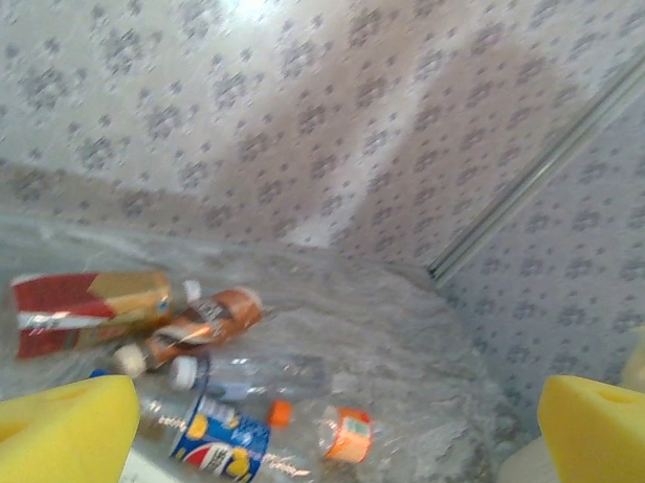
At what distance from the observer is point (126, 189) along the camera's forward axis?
1.754ft

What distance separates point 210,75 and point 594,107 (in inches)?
25.73

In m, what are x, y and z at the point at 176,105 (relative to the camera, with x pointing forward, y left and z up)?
(0.475, 0.168, 0.157)

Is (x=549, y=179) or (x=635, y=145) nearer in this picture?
(x=635, y=145)

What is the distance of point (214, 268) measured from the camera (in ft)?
1.939

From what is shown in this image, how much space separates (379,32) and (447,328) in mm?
541

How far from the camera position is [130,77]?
0.438 m

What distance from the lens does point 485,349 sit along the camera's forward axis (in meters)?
0.851

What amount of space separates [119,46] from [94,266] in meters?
0.248

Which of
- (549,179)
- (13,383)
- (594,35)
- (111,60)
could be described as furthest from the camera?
(549,179)

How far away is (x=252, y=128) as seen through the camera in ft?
1.743

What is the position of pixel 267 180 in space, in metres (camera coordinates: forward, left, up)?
(0.603, 0.080, 0.089)

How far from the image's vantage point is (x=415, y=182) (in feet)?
2.349

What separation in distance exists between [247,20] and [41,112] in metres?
0.237

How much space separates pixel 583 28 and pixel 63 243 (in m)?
0.768

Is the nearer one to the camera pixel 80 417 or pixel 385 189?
pixel 80 417

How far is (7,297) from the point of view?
0.374 meters

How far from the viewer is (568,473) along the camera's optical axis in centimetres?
8.2

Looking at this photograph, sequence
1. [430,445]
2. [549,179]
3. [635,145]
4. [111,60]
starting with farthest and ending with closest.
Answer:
1. [549,179]
2. [635,145]
3. [430,445]
4. [111,60]

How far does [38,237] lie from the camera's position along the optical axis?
1.582 ft

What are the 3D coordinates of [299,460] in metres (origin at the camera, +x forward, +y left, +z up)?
(0.451, 0.025, -0.243)

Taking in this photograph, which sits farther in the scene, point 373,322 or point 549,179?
point 549,179

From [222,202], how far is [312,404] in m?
0.307
